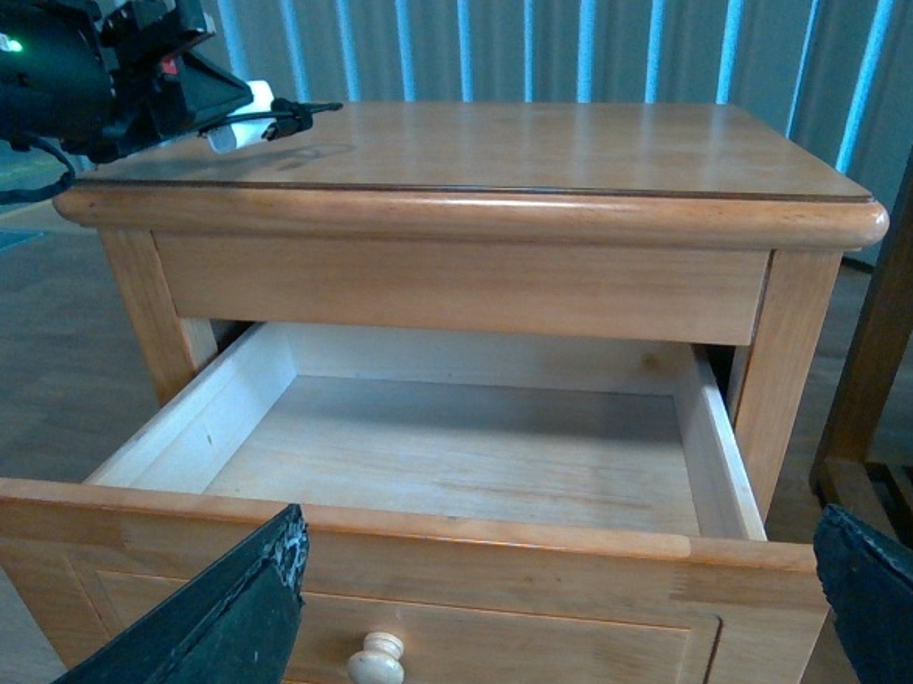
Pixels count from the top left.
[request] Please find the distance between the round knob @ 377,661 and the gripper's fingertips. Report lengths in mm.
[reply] 200
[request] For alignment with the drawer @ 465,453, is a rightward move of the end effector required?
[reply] No
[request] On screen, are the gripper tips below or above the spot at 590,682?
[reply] Above
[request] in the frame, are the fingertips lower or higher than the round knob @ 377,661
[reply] Higher
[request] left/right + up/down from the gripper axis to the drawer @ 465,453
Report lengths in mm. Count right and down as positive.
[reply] -34, 208
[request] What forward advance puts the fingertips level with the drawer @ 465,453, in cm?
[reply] 29.7
